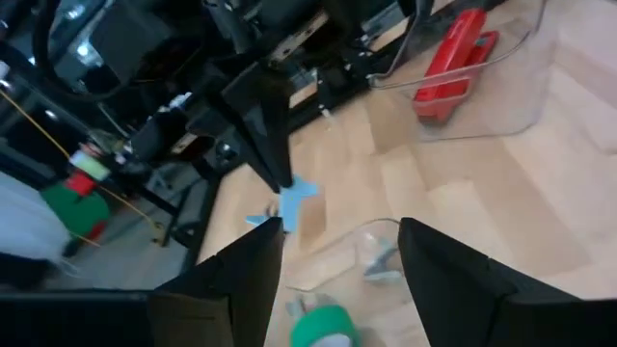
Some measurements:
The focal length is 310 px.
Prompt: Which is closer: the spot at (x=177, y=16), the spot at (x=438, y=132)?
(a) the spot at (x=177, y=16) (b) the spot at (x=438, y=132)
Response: a

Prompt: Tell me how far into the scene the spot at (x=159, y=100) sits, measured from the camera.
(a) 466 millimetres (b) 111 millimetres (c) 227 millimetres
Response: c

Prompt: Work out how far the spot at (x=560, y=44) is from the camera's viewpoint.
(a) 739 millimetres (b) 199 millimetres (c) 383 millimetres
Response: c

